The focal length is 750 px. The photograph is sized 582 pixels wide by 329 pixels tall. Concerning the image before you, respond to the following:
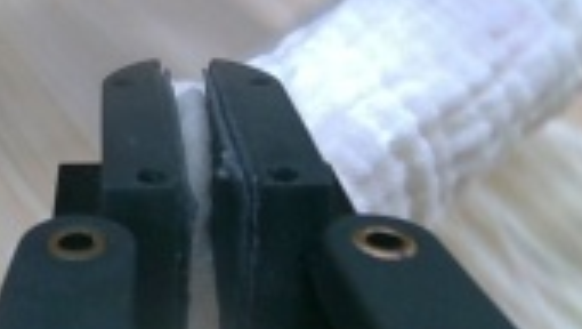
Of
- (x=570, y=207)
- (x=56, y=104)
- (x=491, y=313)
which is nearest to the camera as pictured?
(x=491, y=313)

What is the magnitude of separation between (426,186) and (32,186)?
5.37 inches

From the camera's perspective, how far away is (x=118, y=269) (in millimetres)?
66

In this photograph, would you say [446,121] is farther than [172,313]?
Yes

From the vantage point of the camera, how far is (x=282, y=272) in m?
0.081

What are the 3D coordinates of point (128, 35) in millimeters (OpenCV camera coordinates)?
(-56, -44, 250)

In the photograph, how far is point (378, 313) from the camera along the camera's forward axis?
0.214ft

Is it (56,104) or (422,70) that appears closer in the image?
(422,70)

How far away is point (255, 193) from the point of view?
0.079 metres

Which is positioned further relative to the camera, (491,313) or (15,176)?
(15,176)

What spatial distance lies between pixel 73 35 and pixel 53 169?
5.8cm

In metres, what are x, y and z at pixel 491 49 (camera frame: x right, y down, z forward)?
(0.031, -0.019, 0.127)

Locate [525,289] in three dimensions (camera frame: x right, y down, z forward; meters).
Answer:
(0.052, 0.028, 0.192)

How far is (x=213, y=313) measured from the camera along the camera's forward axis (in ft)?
0.296

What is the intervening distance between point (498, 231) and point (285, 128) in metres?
0.122

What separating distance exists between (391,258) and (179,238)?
0.021m

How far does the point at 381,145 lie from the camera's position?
0.381 feet

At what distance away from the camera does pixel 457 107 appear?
0.403ft

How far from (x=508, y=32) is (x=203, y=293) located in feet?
0.229

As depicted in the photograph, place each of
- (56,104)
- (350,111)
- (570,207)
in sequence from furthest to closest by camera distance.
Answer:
1. (56,104)
2. (570,207)
3. (350,111)

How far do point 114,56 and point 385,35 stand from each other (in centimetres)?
13.7

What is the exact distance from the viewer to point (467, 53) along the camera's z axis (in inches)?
4.99

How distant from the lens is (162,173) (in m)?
0.080
